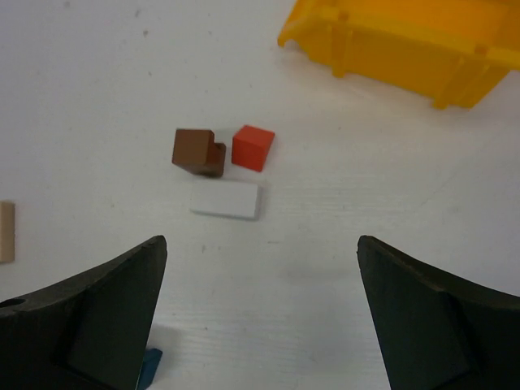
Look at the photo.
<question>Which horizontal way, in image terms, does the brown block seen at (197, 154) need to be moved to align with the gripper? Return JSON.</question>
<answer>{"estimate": "right"}</answer>
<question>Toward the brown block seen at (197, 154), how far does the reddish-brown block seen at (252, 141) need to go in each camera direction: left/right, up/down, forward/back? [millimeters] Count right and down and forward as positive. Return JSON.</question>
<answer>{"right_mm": -41, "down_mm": 14, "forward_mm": -22}</answer>
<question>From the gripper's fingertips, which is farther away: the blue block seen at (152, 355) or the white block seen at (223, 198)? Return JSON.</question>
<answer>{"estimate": "blue block"}</answer>
